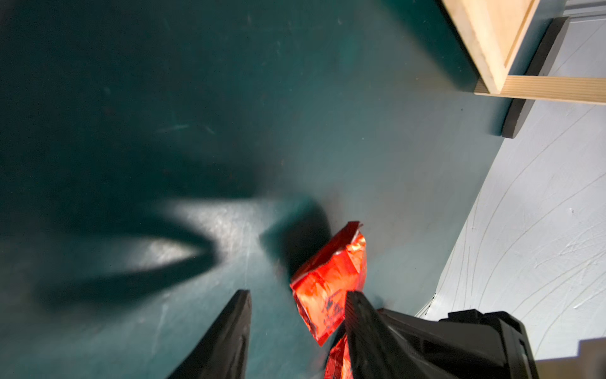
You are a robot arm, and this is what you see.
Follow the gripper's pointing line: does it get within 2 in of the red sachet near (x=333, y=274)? yes
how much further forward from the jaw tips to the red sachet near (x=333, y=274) approximately 26 mm
